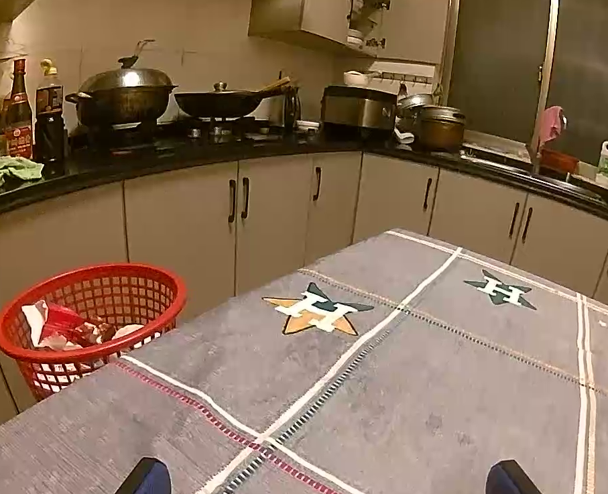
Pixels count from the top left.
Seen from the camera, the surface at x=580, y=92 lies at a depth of 66 inches.
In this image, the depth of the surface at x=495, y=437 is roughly 10 inches.
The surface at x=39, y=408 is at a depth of 9 inches.
